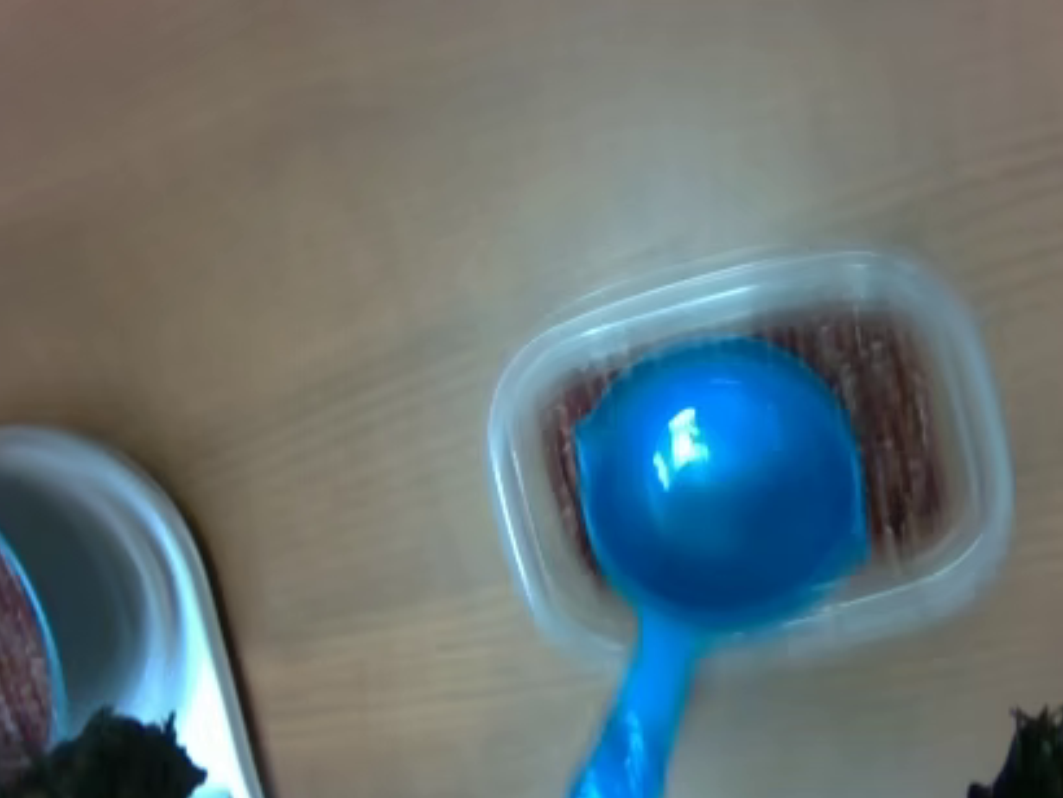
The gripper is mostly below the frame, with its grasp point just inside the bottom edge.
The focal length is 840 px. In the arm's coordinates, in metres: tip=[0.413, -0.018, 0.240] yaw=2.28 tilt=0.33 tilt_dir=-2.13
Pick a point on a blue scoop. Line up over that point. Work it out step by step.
Blue scoop: pixel (719, 457)
Spot straight below the gripper: (656, 499)
Offset right in the image: about 0.021 m
Offset up in the image: about 0.014 m
Image right, in the arm's axes = (cos(yaw), sin(yaw)) = (cos(2.28), sin(2.28)) = (-0.651, 0.759)
Image up, in the arm's axes = (-sin(yaw), cos(yaw)) = (-0.759, -0.651)
Move = offset right * image right + offset up * image up = 0.021 * (-0.651, 0.759) + 0.014 * (-0.759, -0.651) = (-0.024, 0.007) m
Target = tip + move = (0.413, -0.018) + (-0.024, 0.007) = (0.389, -0.011) m
Length of the move = sqrt((-0.024)^2 + 0.007^2) = 0.025 m
Already lined up (within 0.02 m)? 0.025 >= 0.02, so no
